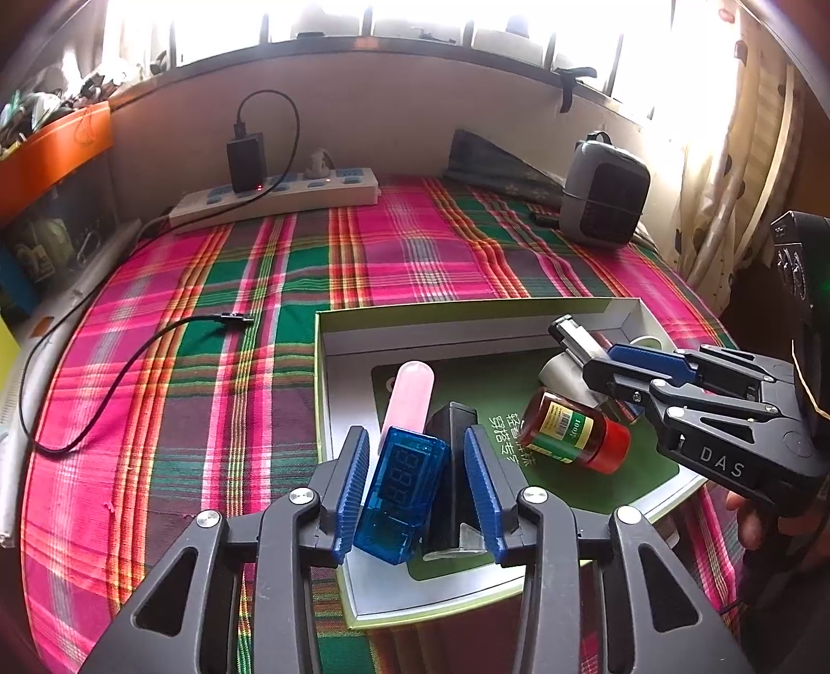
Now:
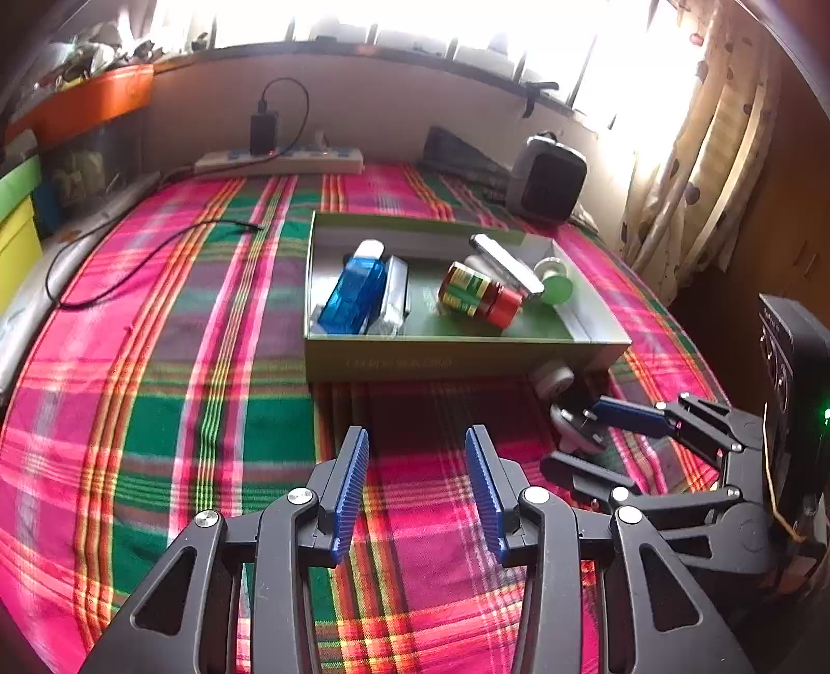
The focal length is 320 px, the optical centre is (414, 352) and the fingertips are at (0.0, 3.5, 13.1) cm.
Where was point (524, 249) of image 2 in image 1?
[607, 316]
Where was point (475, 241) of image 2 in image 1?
[558, 330]
